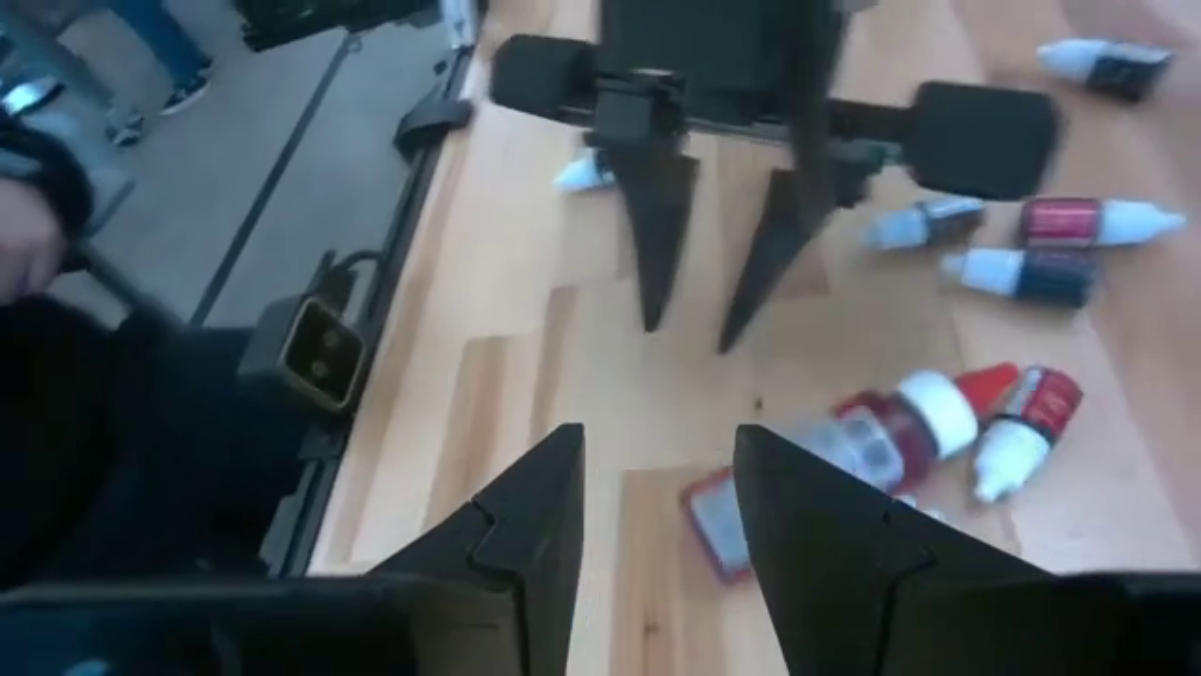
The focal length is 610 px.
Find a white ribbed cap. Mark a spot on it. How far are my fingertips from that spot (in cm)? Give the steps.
Where the fingertips would meet: at (662, 446), depth ~ 10.9 cm
White ribbed cap: at (927, 387), depth ~ 19.9 cm
Forward = object depth - fingertip depth = 19.9 - 10.9 = 9.0 cm
Right of the fingertips ~ 9.6 cm
Down from the fingertips ~ -0.4 cm
Straight-line distance = sqrt(forward**2 + right**2 + down**2) = sqrt(9.0**2 + 9.6**2 + (-0.4)**2) = 13.2 cm
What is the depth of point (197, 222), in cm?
217.1
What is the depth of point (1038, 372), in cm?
20.8
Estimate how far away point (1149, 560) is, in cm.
17.9
